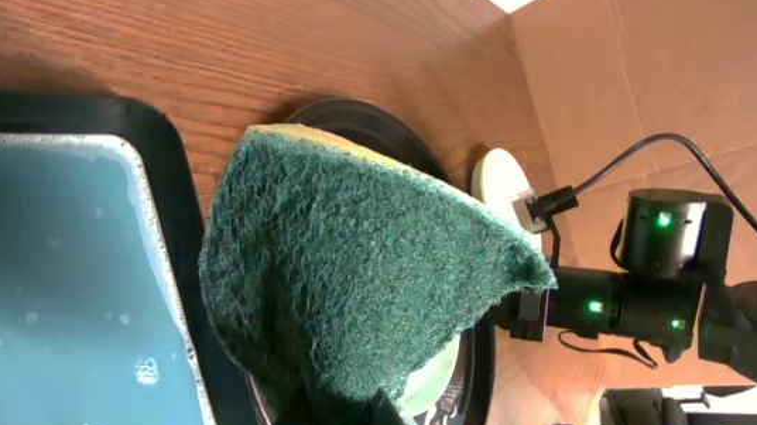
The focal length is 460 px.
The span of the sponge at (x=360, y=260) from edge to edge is 56 mm.
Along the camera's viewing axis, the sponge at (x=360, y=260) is 85 mm out.
